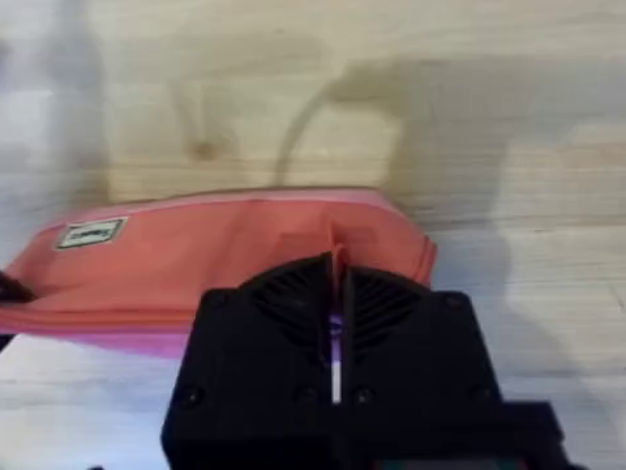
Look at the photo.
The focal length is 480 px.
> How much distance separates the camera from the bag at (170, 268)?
approximately 8.7 inches
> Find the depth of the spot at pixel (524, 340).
approximately 11.0 inches
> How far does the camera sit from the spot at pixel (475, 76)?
approximately 10.0 inches
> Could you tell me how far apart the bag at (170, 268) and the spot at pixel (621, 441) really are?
approximately 11.1 inches
